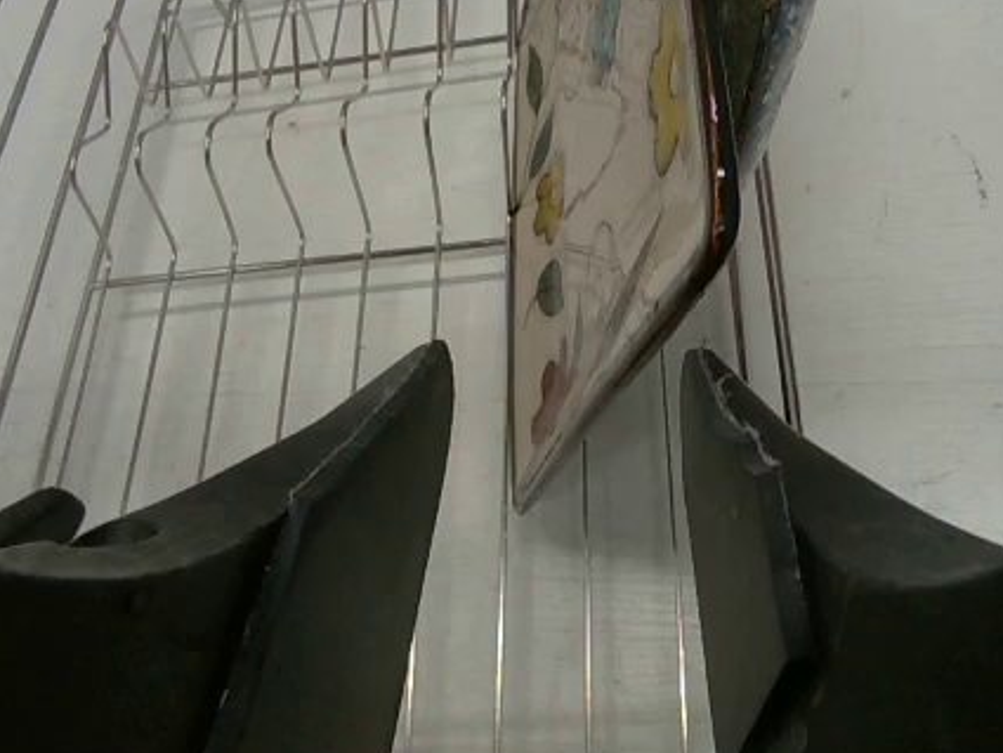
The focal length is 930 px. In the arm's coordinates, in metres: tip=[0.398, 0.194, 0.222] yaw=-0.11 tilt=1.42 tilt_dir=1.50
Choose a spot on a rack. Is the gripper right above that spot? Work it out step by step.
Rack: pixel (220, 218)
Where the gripper would land: (707, 607)
Gap right in the image ≈ -0.222 m
Gap up in the image ≈ 0.180 m
Image right, in the arm's axes = (cos(yaw), sin(yaw)) = (cos(-0.11), sin(-0.11)) = (0.994, -0.110)
Image up, in the arm's axes = (-sin(yaw), cos(yaw)) = (0.110, 0.994)
Move = gap right × image right + gap up × image up = -0.222 × (0.994, -0.110) + 0.180 × (0.110, 0.994) = (-0.201, 0.203) m
Target = tip + move = (0.398, 0.194) + (-0.201, 0.203) = (0.197, 0.397) m
Length of the move = √((-0.201)² + 0.203²) = 0.286 m
Lined up (within 0.02 m)? 0.286 ≥ 0.02, so no
